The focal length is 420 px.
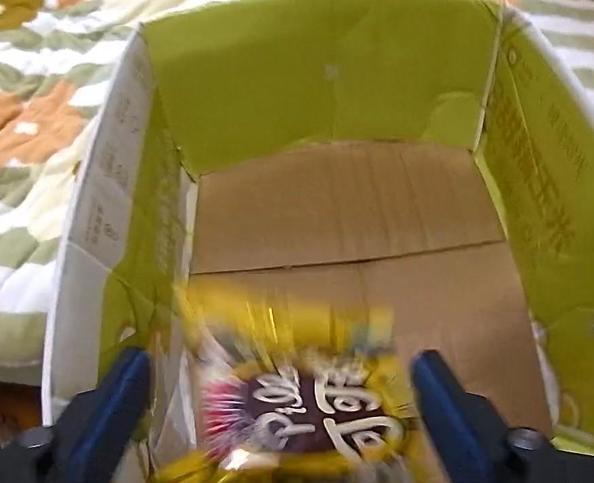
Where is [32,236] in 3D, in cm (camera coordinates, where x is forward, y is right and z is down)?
(53.6, -39.7, -0.9)

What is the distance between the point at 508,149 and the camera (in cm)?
27.6

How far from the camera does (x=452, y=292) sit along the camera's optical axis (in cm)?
27.0

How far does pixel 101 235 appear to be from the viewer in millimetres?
176

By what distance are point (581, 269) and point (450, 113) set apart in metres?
0.164

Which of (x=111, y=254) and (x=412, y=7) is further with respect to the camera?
(x=412, y=7)

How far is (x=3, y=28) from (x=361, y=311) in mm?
1047

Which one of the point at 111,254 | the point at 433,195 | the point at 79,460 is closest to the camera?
the point at 79,460

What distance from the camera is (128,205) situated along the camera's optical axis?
0.205m

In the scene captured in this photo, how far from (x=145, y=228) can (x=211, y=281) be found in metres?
0.070

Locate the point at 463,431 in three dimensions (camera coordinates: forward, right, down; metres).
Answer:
(0.079, 0.036, 0.041)

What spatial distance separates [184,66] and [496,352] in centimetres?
28.2

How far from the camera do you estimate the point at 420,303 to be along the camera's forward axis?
268mm

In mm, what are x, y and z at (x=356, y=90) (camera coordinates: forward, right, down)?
(302, 46, -115)

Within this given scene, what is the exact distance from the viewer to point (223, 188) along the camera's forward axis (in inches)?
12.45

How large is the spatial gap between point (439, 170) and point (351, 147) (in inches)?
2.94

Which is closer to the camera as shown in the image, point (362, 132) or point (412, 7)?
point (412, 7)

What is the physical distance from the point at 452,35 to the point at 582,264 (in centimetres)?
18.3

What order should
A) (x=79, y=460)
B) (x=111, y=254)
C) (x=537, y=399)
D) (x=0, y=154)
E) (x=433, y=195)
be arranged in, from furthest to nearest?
(x=0, y=154), (x=433, y=195), (x=537, y=399), (x=111, y=254), (x=79, y=460)

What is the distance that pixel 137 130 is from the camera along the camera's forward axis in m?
0.225

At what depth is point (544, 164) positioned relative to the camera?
235 mm

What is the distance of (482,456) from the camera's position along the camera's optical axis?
7.0cm

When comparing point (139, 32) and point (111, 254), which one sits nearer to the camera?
point (111, 254)
